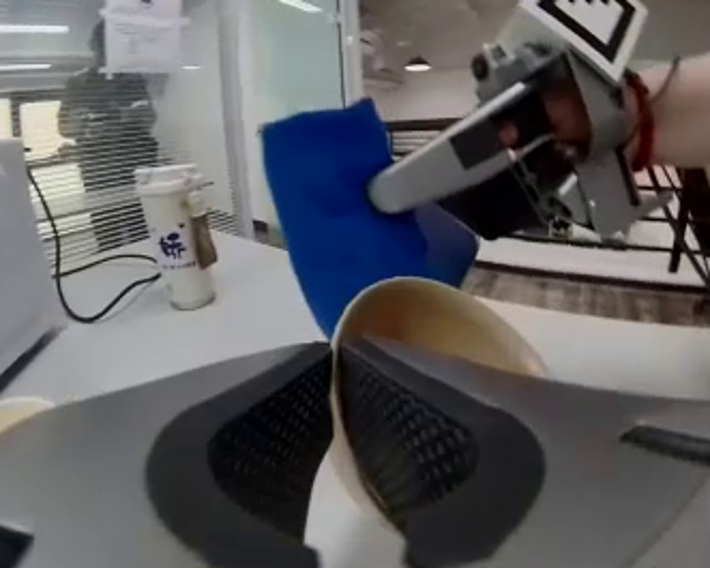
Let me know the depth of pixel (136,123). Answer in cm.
92.6 centimetres

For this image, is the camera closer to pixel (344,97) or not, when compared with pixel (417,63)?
Yes

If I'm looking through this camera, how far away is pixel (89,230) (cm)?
93.3 centimetres

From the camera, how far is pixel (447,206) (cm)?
19.5 centimetres

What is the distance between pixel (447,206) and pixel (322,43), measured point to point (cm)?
209.5 centimetres

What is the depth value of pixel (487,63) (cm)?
15.8 centimetres

